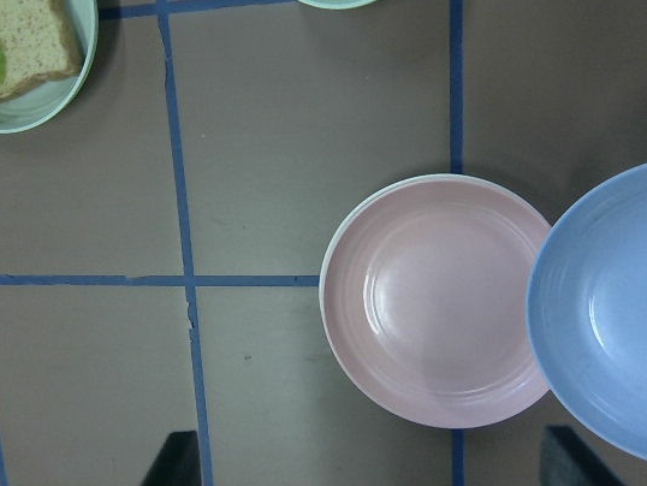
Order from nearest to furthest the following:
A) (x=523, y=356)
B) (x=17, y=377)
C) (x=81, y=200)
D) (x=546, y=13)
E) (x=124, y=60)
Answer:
(x=546, y=13)
(x=523, y=356)
(x=124, y=60)
(x=81, y=200)
(x=17, y=377)

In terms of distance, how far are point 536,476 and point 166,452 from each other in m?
0.45

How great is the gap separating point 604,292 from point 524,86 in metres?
0.17

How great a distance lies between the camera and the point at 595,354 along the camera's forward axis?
422 mm

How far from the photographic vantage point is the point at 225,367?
0.53m

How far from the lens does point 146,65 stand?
0.49m

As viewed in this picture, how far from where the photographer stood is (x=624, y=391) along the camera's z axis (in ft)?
1.37

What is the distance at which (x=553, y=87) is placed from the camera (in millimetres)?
429

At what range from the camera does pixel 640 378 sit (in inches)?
16.59

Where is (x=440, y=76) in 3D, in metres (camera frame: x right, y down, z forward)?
(0.094, -0.133, 0.444)

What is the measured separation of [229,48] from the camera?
47.5cm

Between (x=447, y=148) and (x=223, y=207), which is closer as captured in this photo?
(x=447, y=148)

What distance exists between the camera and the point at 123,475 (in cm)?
57.5

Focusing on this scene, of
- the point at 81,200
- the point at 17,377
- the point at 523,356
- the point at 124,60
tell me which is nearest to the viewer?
the point at 523,356

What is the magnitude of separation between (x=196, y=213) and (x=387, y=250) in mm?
177

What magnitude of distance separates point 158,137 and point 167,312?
0.16 m

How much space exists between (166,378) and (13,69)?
0.32 m

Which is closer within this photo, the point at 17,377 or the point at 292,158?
the point at 292,158

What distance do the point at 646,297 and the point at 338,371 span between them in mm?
257

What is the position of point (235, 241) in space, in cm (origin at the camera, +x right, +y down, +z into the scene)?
(-8.0, -0.2, 50.5)

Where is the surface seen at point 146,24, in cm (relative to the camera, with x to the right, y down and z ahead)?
(-15.5, -19.1, 48.6)

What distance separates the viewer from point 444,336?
47.5 centimetres

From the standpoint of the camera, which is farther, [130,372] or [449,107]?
[130,372]
